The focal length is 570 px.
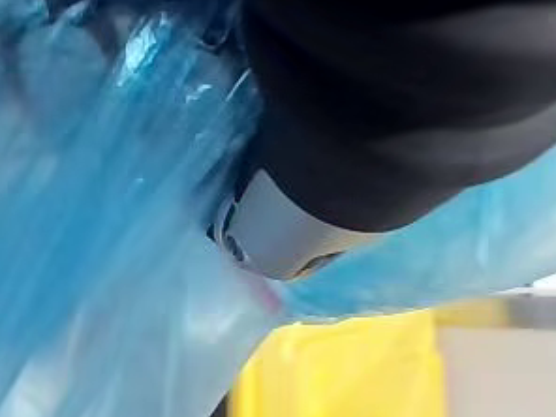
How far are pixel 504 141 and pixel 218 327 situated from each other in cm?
8.2

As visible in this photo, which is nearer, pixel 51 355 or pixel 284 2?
pixel 284 2

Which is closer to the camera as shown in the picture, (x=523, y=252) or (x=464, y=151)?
(x=464, y=151)

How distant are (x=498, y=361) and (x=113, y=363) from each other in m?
0.64

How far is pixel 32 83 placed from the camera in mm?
98

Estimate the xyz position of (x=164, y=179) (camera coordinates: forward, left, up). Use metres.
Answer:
(0.101, 0.020, 0.005)

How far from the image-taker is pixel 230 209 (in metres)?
0.11

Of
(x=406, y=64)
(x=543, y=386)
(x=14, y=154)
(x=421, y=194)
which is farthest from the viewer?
(x=543, y=386)

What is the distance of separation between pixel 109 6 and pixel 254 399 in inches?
14.66

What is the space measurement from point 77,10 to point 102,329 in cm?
6.1

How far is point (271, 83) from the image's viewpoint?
0.234 feet

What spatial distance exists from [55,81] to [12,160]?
0.055 feet

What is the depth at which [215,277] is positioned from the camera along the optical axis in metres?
0.12

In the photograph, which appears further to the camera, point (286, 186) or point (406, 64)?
point (286, 186)

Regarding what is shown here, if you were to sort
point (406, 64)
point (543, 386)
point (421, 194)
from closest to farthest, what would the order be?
1. point (406, 64)
2. point (421, 194)
3. point (543, 386)

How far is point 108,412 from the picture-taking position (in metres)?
0.13

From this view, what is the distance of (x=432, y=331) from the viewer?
708mm

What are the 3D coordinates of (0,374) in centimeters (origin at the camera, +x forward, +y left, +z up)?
(8.8, 4.4, -2.6)

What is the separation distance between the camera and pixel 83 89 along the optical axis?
99 mm

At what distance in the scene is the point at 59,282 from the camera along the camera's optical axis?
90mm

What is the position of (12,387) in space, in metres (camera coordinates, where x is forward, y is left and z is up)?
(0.090, 0.043, -0.029)

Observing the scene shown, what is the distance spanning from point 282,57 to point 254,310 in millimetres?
77

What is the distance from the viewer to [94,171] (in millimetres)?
99
